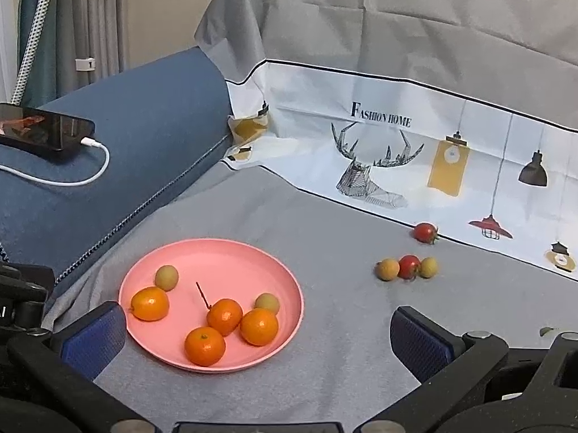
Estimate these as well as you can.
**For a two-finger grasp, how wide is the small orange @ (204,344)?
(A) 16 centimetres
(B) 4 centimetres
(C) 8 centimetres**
B

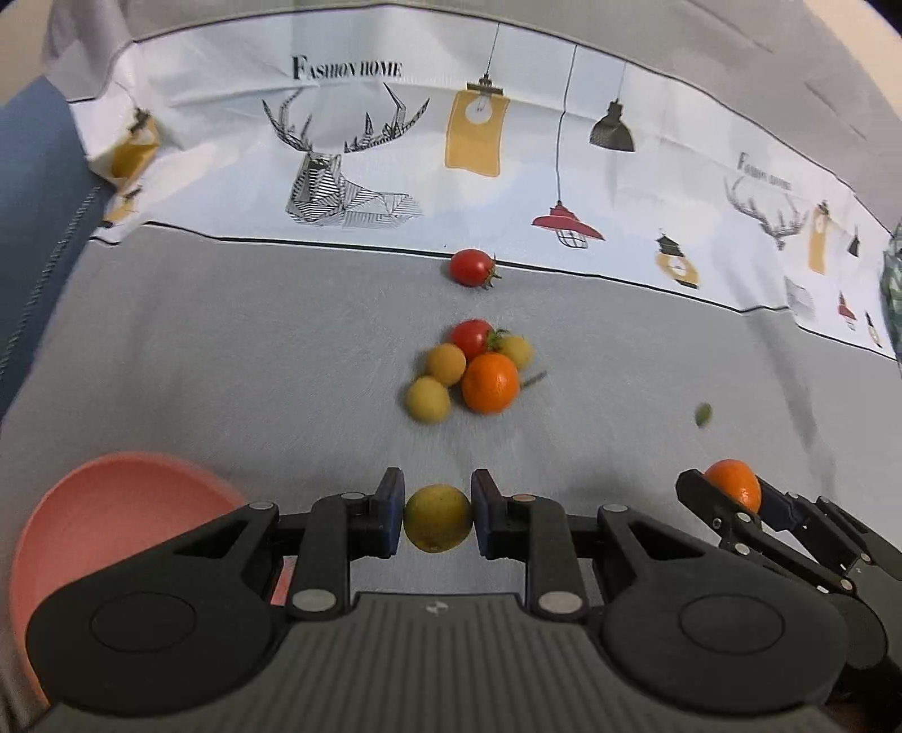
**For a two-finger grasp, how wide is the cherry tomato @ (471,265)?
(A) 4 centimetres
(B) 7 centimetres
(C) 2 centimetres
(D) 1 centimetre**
A

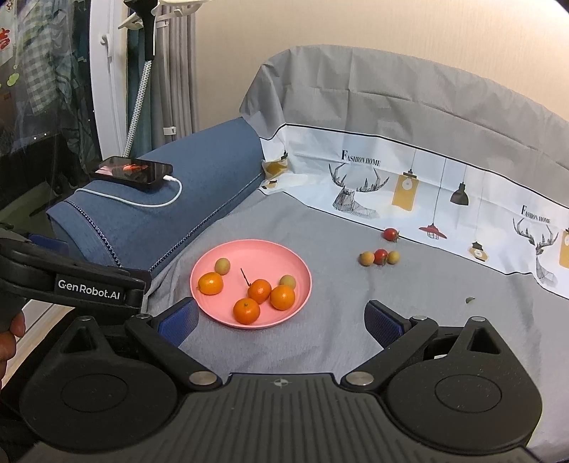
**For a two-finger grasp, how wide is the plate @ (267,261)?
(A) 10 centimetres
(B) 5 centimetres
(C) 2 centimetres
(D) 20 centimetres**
D

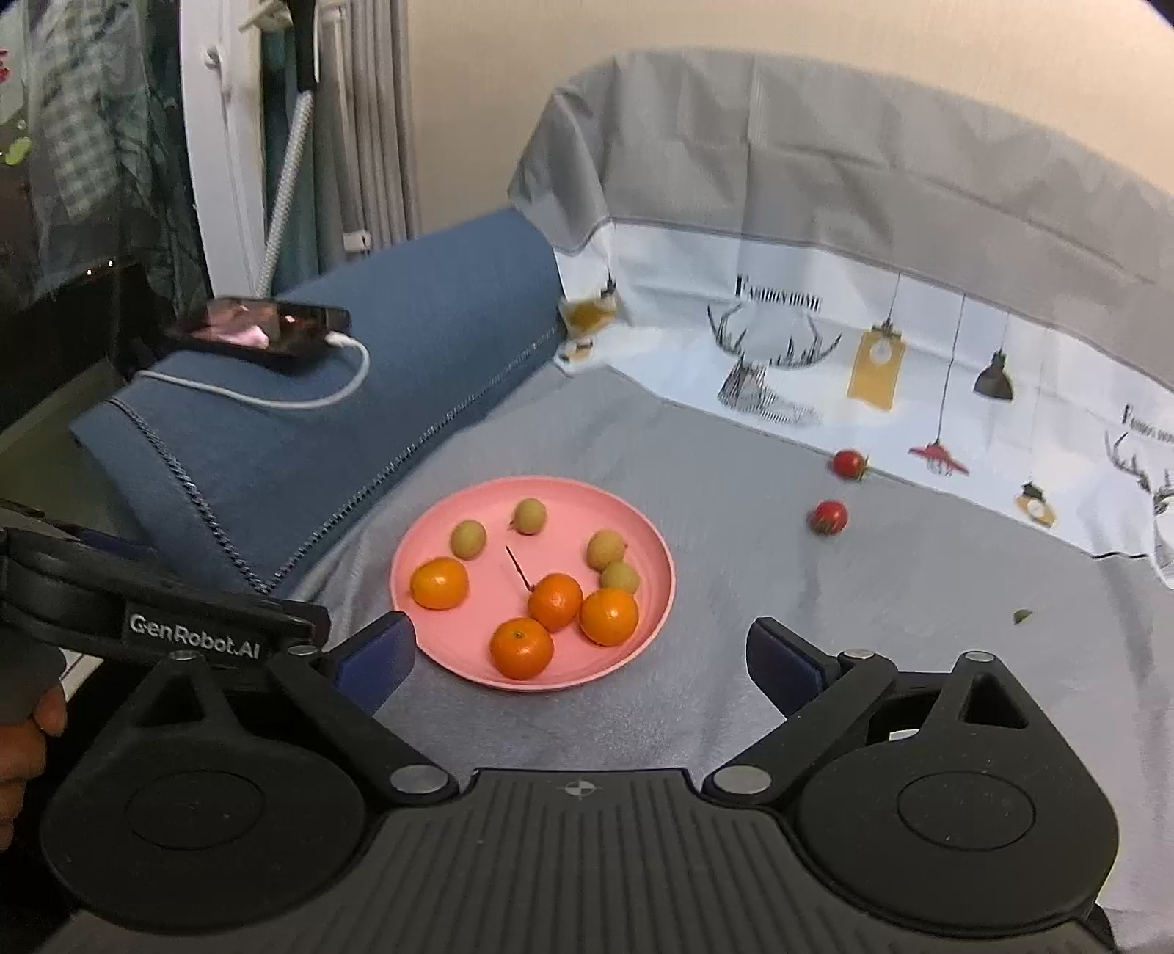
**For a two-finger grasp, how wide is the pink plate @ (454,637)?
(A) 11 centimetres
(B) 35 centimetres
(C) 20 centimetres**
C

